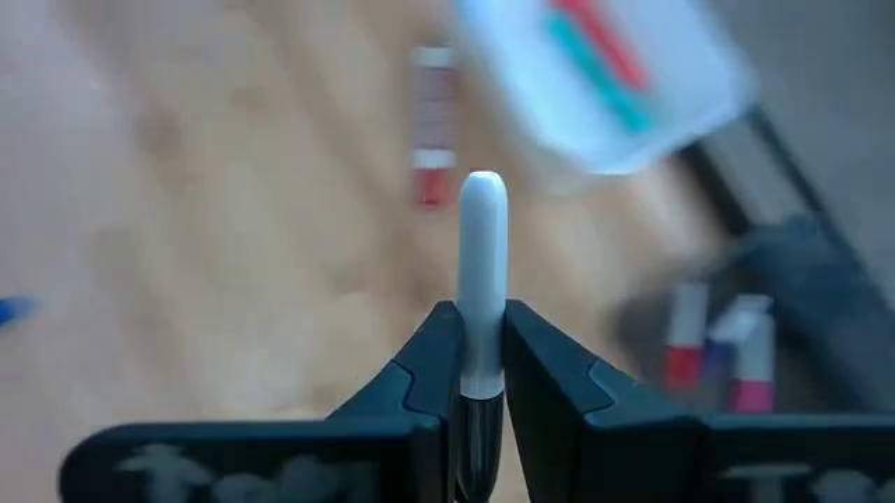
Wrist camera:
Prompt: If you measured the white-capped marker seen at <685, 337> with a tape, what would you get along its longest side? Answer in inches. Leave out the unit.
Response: 3.2

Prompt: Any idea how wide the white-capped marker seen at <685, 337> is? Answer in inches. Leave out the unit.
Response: 1.1

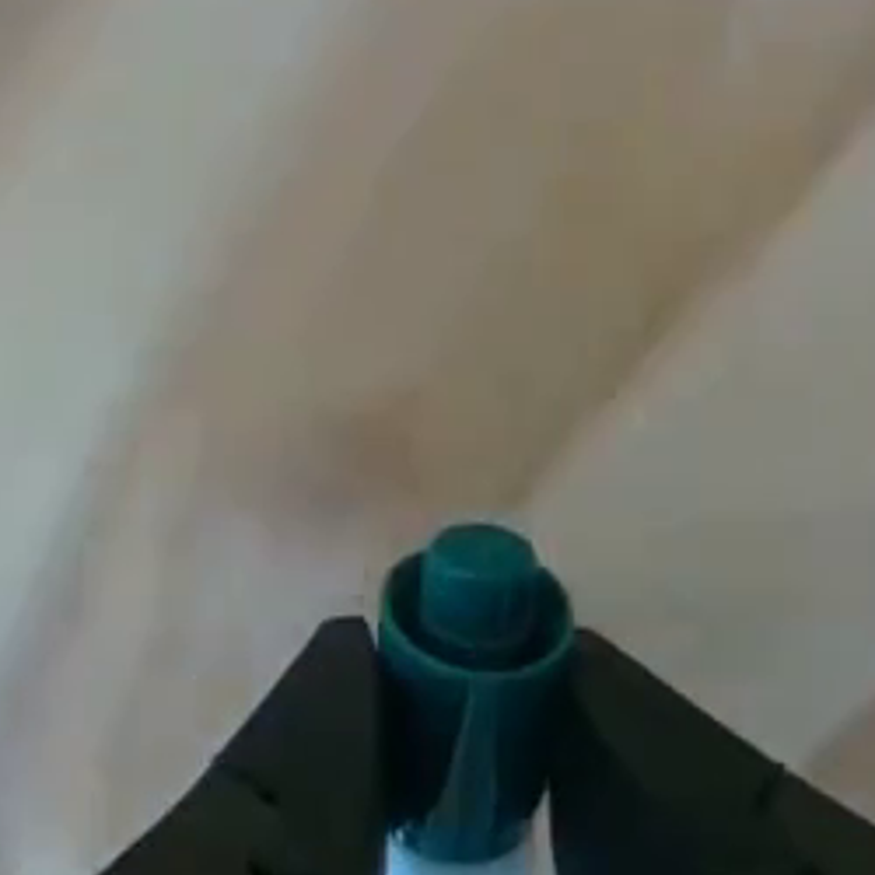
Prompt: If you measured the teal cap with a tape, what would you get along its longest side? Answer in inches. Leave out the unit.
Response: 1.1

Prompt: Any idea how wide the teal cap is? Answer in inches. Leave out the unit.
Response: 0.5

